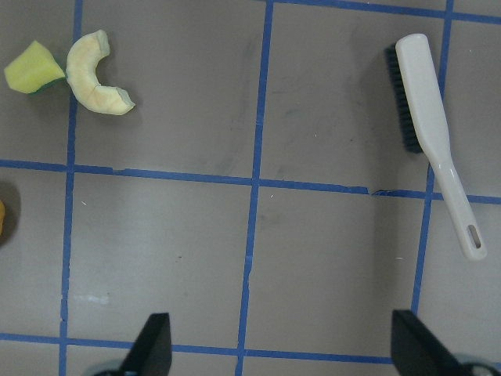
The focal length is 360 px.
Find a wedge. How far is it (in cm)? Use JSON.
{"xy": [34, 68], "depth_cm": 43.8}
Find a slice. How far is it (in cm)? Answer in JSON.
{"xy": [81, 74], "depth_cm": 44.4}
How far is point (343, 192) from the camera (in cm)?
49.0
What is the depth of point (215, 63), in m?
0.469
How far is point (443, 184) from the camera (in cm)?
42.7
